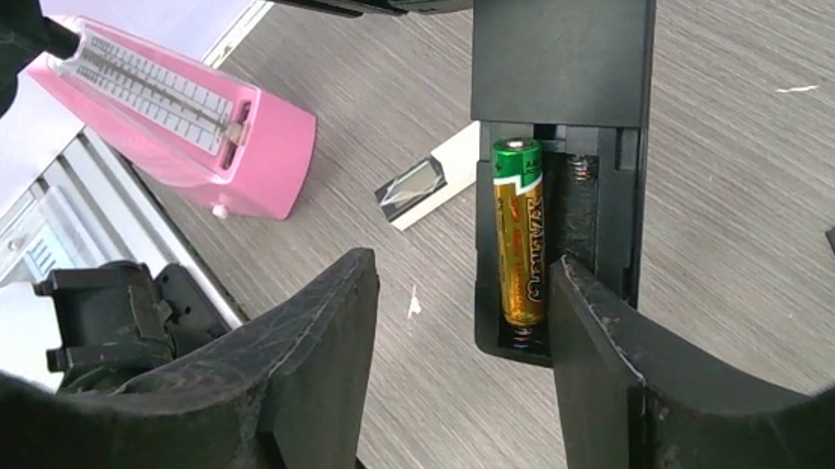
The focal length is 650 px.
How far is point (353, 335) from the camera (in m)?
0.119
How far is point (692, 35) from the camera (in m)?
0.456
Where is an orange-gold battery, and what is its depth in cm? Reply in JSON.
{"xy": [516, 153], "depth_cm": 13.5}
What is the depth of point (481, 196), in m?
0.144
